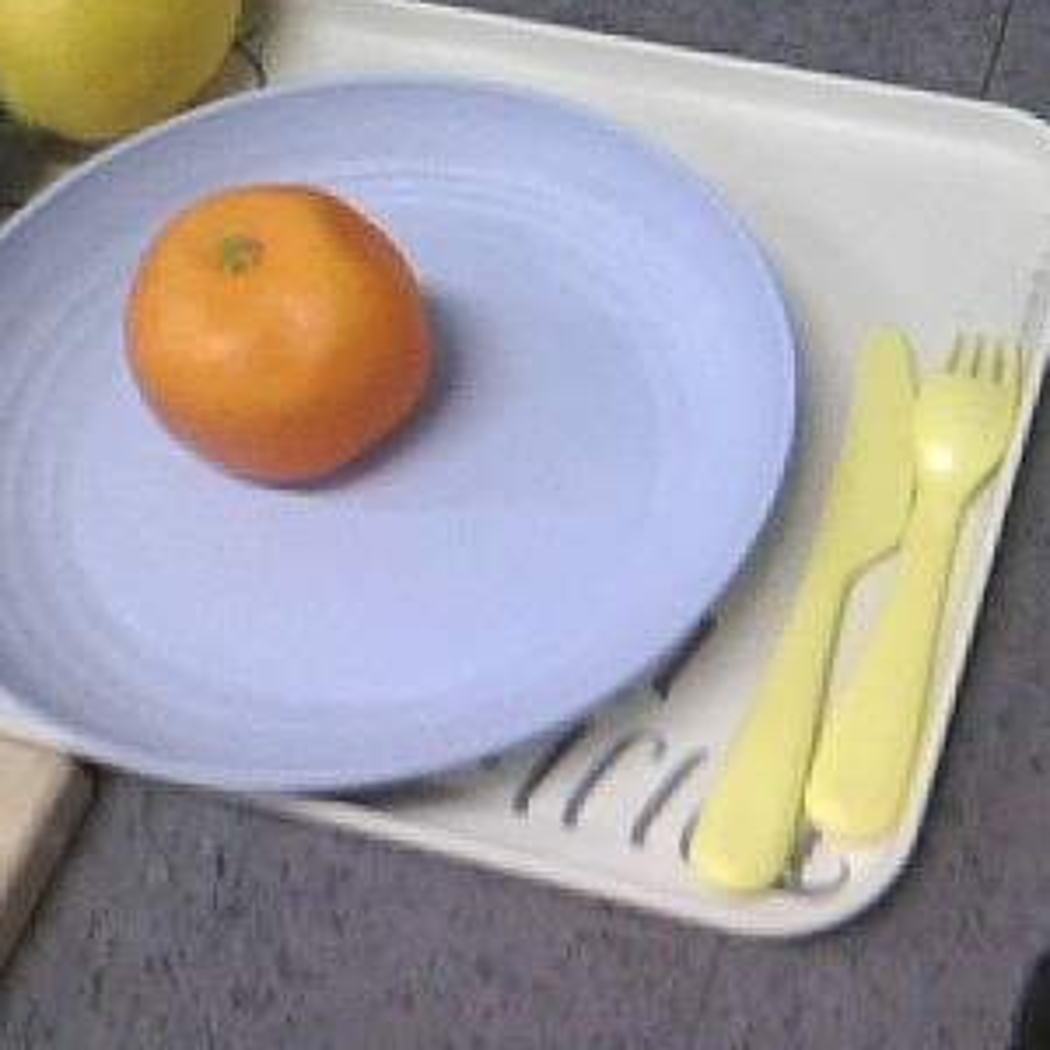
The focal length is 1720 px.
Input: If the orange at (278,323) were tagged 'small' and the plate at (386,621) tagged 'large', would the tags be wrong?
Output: no
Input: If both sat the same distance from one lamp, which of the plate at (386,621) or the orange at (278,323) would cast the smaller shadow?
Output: the orange
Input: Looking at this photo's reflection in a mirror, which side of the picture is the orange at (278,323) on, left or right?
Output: right
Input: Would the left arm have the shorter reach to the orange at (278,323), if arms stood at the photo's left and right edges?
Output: yes
